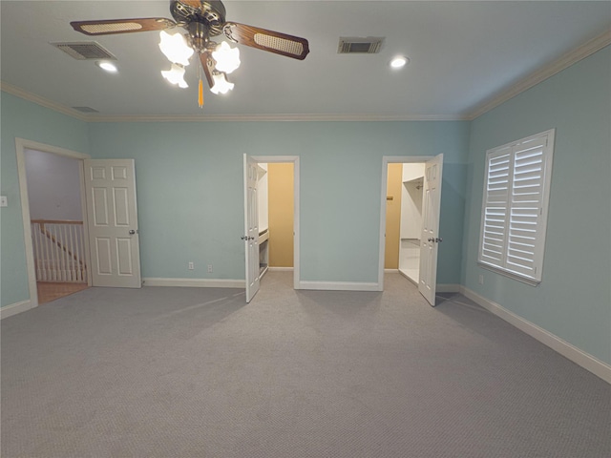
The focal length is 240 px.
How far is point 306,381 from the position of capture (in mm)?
1895

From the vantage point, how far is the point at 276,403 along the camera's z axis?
1688mm

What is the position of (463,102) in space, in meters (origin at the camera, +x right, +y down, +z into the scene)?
(2.07, -1.65, 3.18)

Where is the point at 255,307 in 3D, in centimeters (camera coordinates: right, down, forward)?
(-67, 105, 326)

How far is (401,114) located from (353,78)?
1.32 m

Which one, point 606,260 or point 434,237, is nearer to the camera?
point 606,260

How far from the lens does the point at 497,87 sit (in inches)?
110

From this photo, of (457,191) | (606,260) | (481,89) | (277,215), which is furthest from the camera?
(277,215)

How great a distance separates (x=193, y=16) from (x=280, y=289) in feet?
11.1

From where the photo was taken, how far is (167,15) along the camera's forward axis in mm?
1793

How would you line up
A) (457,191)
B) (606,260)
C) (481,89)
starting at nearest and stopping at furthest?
(606,260)
(481,89)
(457,191)

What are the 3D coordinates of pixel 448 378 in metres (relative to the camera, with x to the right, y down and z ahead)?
(1.13, 1.19, 1.93)

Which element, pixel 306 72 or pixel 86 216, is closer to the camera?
pixel 306 72

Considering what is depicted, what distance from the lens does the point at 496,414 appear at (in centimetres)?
160

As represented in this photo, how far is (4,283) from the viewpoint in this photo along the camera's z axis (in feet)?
9.43

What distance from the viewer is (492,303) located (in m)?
3.10

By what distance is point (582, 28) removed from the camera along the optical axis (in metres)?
1.84

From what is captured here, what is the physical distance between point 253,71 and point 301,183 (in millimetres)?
1674

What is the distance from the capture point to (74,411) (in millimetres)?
1597

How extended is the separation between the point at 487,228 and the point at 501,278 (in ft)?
2.16

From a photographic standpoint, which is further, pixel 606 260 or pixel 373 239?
pixel 373 239

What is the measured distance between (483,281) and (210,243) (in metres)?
4.08

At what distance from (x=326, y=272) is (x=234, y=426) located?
2603 millimetres
